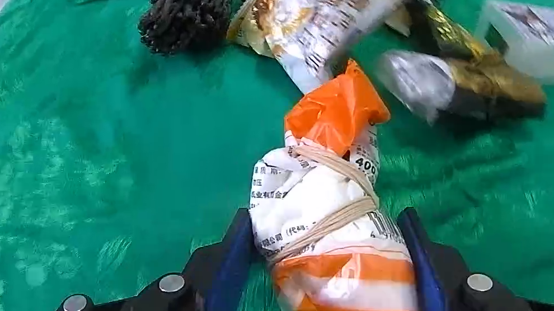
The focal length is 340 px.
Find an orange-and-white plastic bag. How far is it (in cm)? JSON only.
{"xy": [339, 262], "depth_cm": 9.0}
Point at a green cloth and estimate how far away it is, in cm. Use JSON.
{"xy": [75, 161], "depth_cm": 14.0}
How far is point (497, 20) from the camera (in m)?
0.199
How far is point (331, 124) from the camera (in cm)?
11.8
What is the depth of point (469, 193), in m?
0.146
